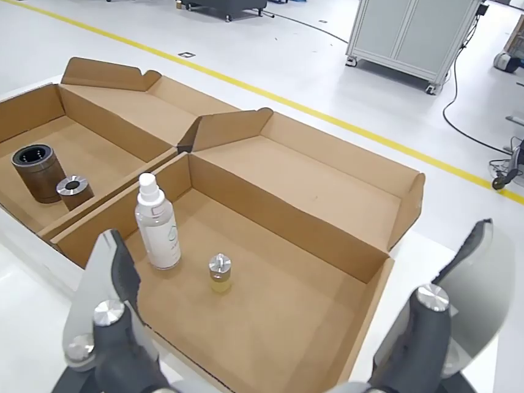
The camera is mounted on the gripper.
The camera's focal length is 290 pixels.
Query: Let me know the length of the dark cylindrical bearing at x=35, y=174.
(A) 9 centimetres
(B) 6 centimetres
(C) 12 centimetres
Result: (A) 9 centimetres
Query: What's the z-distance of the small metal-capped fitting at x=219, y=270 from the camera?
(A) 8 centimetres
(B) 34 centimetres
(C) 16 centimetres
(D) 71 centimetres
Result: (B) 34 centimetres
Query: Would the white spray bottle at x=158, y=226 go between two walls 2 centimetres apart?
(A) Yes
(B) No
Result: (B) No
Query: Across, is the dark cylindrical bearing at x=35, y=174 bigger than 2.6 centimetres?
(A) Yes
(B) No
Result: (A) Yes
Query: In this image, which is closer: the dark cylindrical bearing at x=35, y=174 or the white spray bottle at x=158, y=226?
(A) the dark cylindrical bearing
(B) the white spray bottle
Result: (B) the white spray bottle
